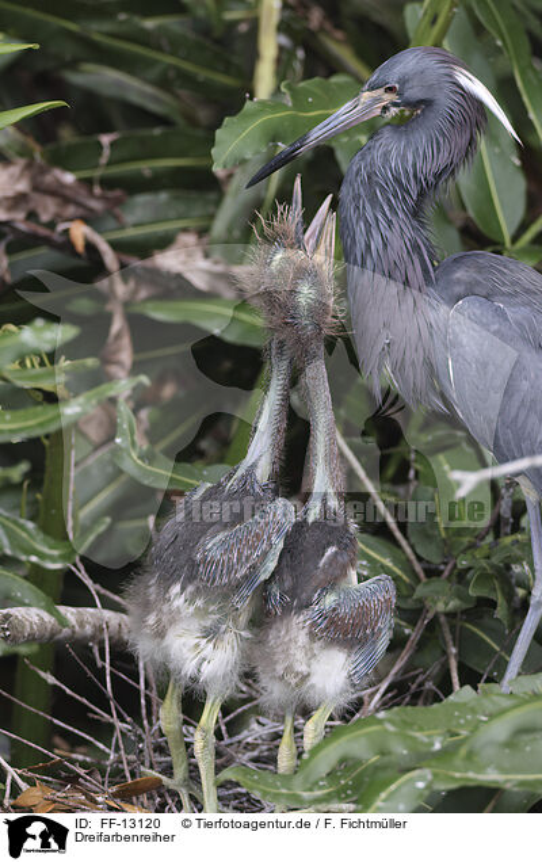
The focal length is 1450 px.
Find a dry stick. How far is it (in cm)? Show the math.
Position in the image: (405, 550)
Opposite edges: (338, 431), (457, 689)
Apparent size = sqrt((457 - 338)^2 + (689 - 431)^2) = 284 px
Physical size: about 25.4 cm
Distance from the camera = focal length * physical size / apparent size = 1450 * 25.4 / 284 = 129.7 cm
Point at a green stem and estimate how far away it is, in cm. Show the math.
Position in the image: (52, 588)
Opposite edges: (22, 767), (60, 428)
Apparent size = sqrt((60 - 22)^2 + (767 - 428)^2) = 341 px
Physical size: about 32.2 cm
Distance from the camera = focal length * physical size / apparent size = 1450 * 32.2 / 341 = 136.9 cm
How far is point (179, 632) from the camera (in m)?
1.073
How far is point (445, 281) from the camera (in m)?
1.205
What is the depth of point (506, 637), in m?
1.302
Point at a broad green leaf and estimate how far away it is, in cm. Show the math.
Position in the image: (493, 153)
Opposite edges: (464, 10), (504, 243)
Apparent size = sqrt((504 - 464)^2 + (243 - 10)^2) = 236 px
Physical size: about 23.4 cm
Distance from the camera = focal length * physical size / apparent size = 1450 * 23.4 / 236 = 143.8 cm
